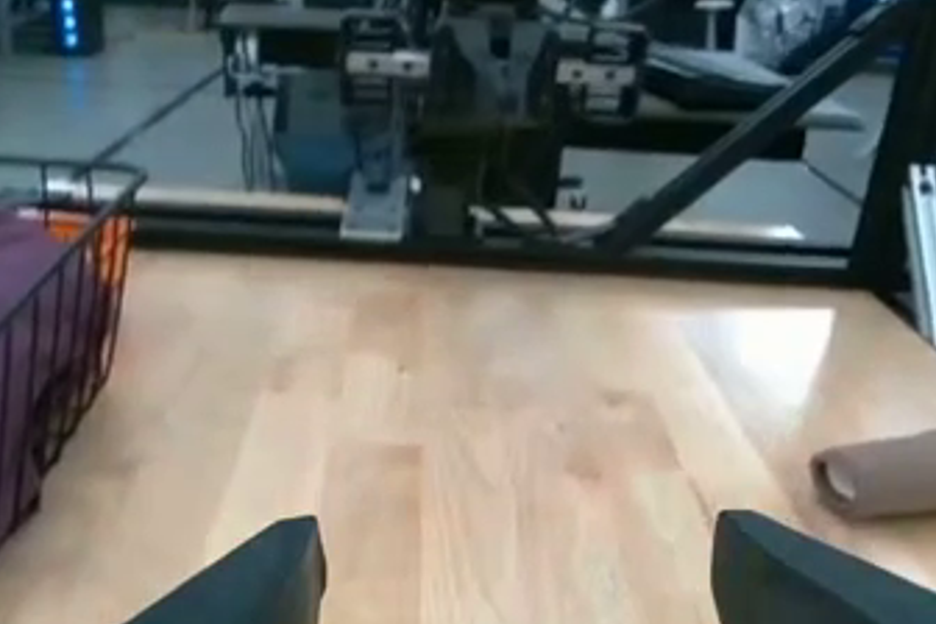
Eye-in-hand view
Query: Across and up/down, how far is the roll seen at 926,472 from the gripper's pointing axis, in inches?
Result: Right by 8.9 inches and down by 5.3 inches.
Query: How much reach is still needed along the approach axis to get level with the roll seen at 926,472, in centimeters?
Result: 30.1 centimeters.
